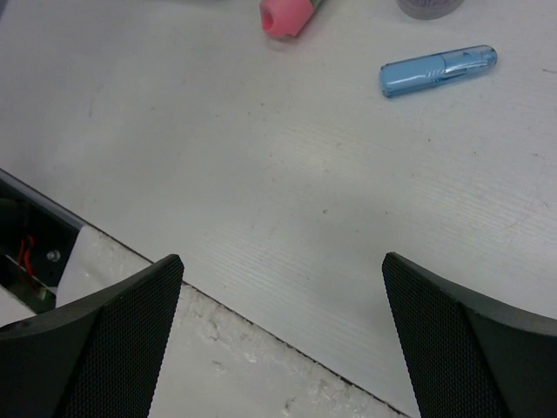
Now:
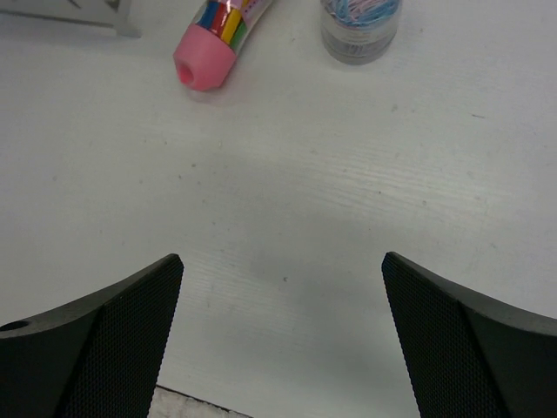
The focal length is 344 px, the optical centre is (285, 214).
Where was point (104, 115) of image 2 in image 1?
[198, 59]
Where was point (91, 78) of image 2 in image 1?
[195, 29]
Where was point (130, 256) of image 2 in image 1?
[198, 176]
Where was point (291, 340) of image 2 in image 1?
[319, 268]
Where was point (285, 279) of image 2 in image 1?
[324, 211]
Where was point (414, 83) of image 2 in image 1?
[484, 37]
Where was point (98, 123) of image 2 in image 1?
[193, 65]
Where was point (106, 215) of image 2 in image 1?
[185, 140]
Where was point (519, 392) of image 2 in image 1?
on the gripper
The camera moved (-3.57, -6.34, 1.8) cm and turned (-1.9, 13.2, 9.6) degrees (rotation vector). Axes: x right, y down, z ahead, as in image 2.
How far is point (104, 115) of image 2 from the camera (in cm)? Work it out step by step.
In image 1: (198, 59)
Lens distortion: small
Corrected for the turn = (198, 59) rotated by (1.9, -13.2, -9.6) degrees = (75, 54)
Parallax in y = 54 - 115 = -61 px
Pixels from centre = 54 - 214 = -160 px
Depth = (focal length * move down - pixels from centre * move ahead) / parallax = (344 * (-6.34) - (-160) * 1.8) / (-61) = (-2180.96 - (-288)) / (-61) = -1892.96 / (-61) = 31.0 cm
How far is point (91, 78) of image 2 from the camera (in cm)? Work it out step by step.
In image 1: (195, 29)
Lens distortion: small
Corrected for the turn = (195, 29) rotated by (1.9, -13.2, -9.6) degrees = (65, 20)
Parallax in y = 20 - 78 = -58 px
Pixels from centre = 20 - 214 = -194 px
Depth = (focal length * move down - pixels from centre * move ahead) / parallax = (344 * (-6.34) - (-194) * 1.8) / (-58) = (-2180.96 - (-349.2)) / (-58) = -1831.76 / (-58) = 31.6 cm
